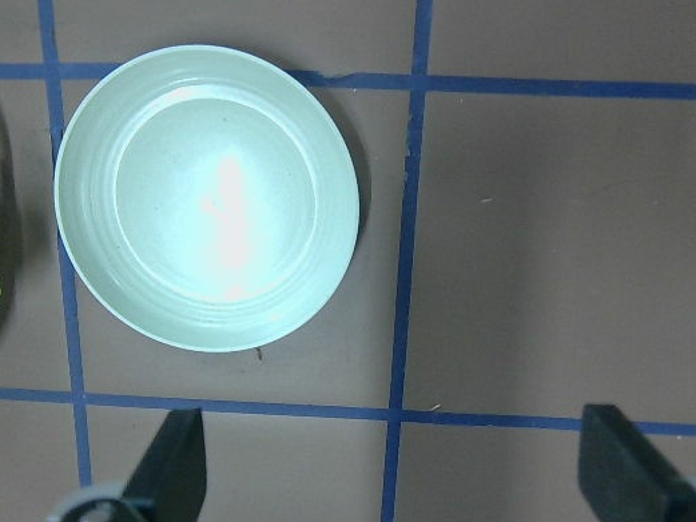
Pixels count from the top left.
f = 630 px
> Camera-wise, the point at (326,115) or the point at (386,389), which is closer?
the point at (326,115)
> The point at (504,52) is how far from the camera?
approx. 39.3 cm
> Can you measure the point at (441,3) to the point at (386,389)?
approx. 26.5 cm
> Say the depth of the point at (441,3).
approx. 38.7 cm
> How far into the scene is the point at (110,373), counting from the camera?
approx. 46.4 cm
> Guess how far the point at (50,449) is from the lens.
approx. 48.4 cm
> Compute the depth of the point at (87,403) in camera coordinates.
approx. 47.1 cm
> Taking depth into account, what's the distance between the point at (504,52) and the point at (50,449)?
approx. 44.1 cm
